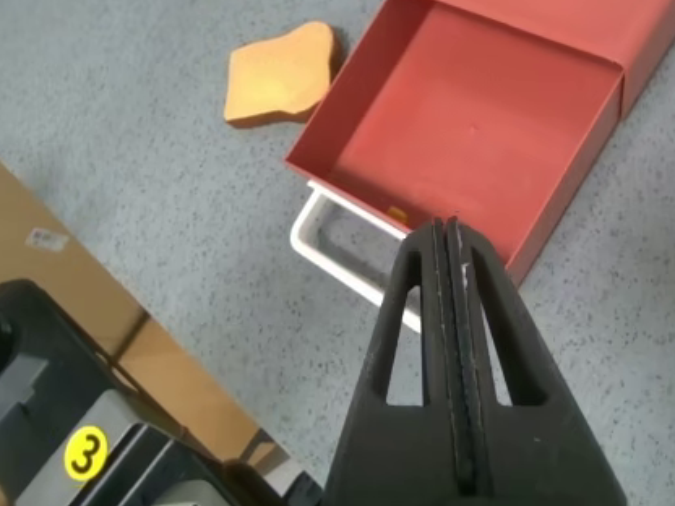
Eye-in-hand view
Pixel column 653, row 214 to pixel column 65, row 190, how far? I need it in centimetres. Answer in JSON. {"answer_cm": 58.9}
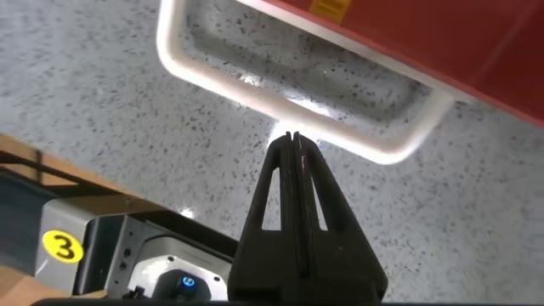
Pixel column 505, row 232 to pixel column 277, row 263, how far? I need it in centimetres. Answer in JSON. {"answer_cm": 21.9}
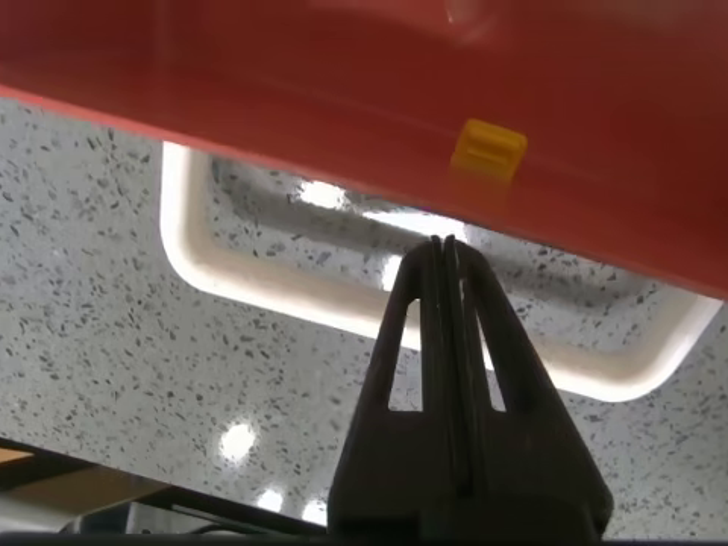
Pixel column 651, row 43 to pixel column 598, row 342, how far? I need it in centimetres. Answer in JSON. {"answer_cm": 10.0}
